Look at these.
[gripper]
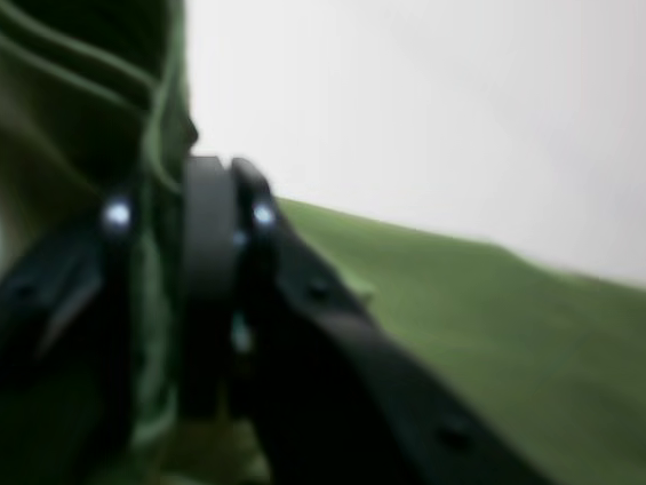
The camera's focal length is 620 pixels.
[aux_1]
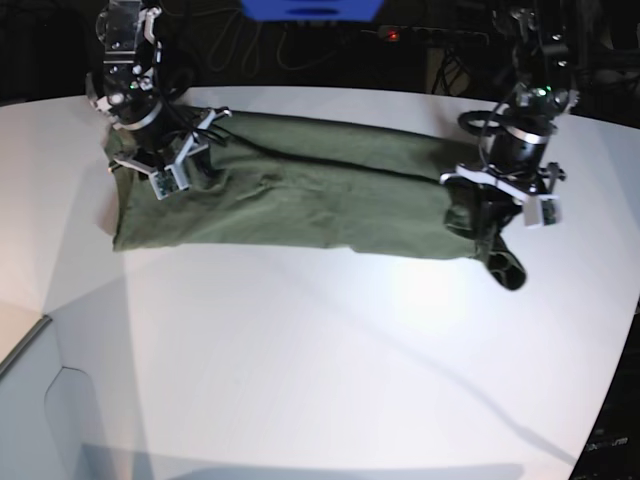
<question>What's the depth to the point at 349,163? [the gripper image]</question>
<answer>27.5 centimeters</answer>
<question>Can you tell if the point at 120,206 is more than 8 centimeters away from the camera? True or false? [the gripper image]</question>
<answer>True</answer>
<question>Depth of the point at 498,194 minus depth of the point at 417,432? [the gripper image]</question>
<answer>22.8 centimeters</answer>
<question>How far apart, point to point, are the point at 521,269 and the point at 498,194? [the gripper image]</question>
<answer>3.8 centimeters</answer>
